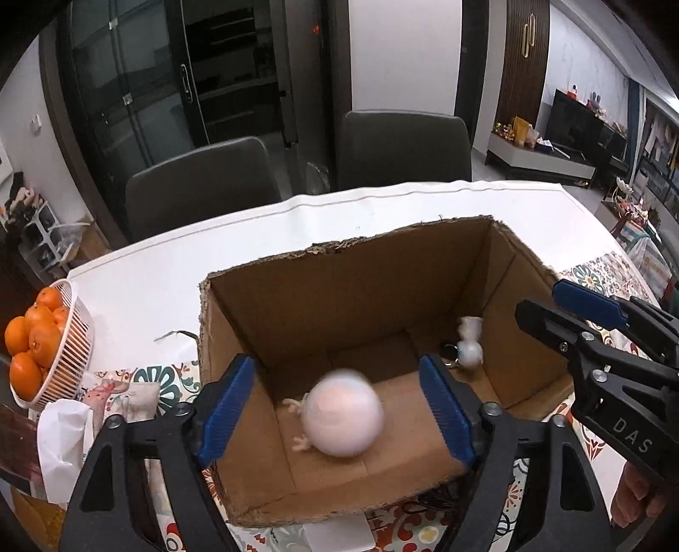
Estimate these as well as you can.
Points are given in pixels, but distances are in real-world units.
The Euclidean distance from the spot at pixel [273, 279] to the spot at pixel [523, 469] measures 312 millimetres.
The distance between the lens and the spot at pixel [415, 371] is 252 millimetres.
The image puts the spot at pixel [439, 99] at a depth of 1028 millimetres.
In this image, the depth of the spot at pixel [273, 279] is roughly 171 millimetres.
